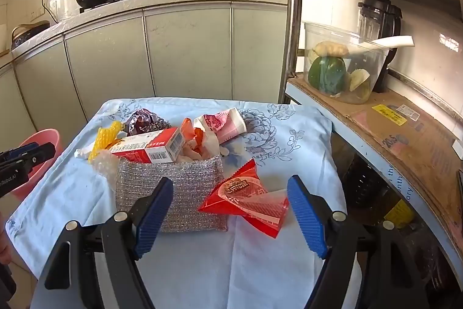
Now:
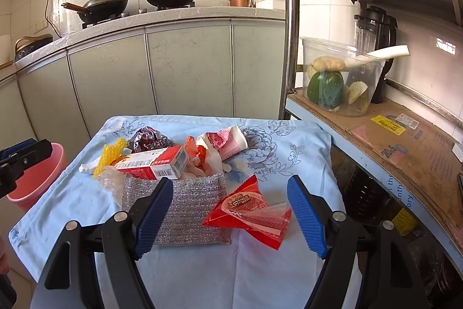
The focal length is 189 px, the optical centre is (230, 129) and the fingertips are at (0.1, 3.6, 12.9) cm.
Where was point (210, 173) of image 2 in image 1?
[207, 156]
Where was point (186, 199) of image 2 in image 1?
[181, 183]
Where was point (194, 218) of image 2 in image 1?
[190, 203]
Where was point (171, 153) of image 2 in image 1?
[166, 135]
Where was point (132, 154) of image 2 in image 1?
[127, 137]
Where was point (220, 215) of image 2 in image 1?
[216, 201]
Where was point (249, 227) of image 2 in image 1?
[247, 214]
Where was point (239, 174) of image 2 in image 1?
[237, 158]
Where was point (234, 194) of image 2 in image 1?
[231, 178]
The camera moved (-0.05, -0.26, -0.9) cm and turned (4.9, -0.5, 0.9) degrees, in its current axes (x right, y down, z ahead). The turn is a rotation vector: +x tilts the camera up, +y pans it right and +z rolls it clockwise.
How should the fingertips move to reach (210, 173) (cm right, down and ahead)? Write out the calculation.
Match in image 1: (207, 156)
Lens distortion: small
Without the rotation = (207, 156) rotated by (-4.9, 0.5, -0.9) degrees = (209, 173)
Parallax in x = 209 - 210 = -1 px, too small to triangulate
Estimated depth ≈ 25.9 cm
Right of the camera ≈ -2.7 cm
Down from the camera ≈ 6.2 cm
Offset = (right, down, depth) - fingertips = (-2.7, 6.2, 25.9) - (0.1, 3.6, 12.9) = (-2.8, 2.6, 13.0) cm
Between the fingers? no
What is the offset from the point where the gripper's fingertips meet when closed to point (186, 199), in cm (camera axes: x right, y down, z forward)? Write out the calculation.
Match in image 1: (181, 183)
Lens distortion: small
Without the rotation = (181, 183) rotated by (-4.9, 0.5, -0.9) degrees = (182, 202)
Parallax in x = 182 - 186 = -4 px, too small to triangulate
Estimated depth ≈ 20.0 cm
Right of the camera ≈ -5.0 cm
Down from the camera ≈ 8.0 cm
Offset = (right, down, depth) - fingertips = (-5.0, 8.0, 20.0) - (0.1, 3.6, 12.9) = (-5.1, 4.4, 7.1) cm
Between the fingers? no
